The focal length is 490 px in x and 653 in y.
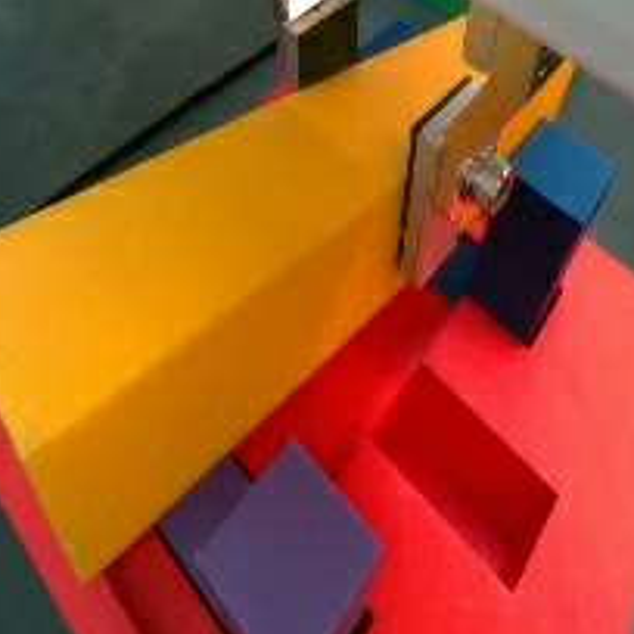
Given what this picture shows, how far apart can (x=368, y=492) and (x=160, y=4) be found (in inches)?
10.98

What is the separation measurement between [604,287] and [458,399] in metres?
0.086

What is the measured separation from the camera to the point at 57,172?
0.294 m

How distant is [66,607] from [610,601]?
6.79 inches

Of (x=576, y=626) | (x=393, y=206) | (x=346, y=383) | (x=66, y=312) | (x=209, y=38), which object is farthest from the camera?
(x=209, y=38)

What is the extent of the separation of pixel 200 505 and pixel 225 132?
0.105 metres

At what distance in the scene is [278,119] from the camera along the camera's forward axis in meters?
0.122

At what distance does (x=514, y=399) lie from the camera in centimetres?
18.7

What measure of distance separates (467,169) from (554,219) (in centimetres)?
7.1

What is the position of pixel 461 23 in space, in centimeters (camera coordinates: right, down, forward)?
(5.3, -8.0, 17.2)

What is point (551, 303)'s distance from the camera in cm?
21.2

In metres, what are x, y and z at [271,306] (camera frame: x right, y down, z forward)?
(-0.009, -0.002, 0.097)

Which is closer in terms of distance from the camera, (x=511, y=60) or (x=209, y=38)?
(x=511, y=60)

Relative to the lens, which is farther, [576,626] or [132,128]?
[132,128]

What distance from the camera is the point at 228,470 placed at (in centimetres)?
18.3

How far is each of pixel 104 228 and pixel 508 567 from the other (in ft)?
0.574

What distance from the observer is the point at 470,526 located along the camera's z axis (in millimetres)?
206

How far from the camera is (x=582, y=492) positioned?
6.74 inches

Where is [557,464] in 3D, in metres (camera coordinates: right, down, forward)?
(0.089, 0.041, 0.176)

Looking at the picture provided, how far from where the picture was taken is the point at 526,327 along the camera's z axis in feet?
0.629

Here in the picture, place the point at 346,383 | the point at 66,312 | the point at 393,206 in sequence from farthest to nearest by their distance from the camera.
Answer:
the point at 346,383
the point at 393,206
the point at 66,312

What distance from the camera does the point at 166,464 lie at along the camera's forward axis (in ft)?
0.315

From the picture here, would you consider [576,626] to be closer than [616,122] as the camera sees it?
Yes
